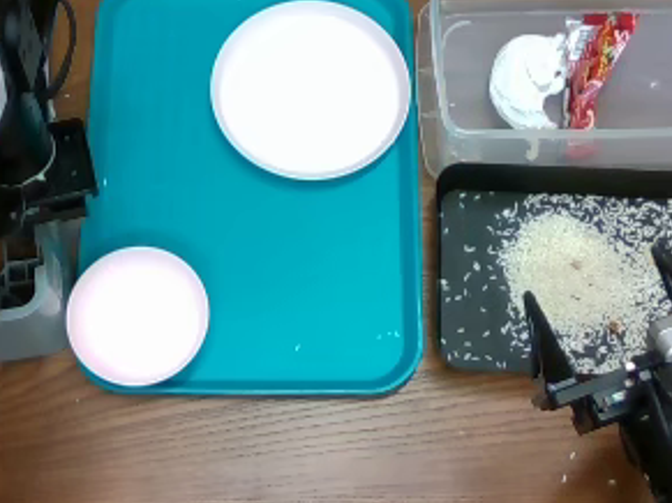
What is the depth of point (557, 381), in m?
0.688
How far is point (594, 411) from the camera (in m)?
0.677
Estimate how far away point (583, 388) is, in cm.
68.3
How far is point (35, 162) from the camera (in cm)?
71.3
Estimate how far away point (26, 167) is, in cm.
71.0
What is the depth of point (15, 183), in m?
0.719
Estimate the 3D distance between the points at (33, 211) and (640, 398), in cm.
42.7
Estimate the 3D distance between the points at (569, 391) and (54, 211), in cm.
37.2
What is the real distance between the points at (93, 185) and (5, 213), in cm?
6.4
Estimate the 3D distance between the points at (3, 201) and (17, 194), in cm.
1.6
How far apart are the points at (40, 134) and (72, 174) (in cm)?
5.5
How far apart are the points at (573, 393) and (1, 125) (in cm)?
40.5
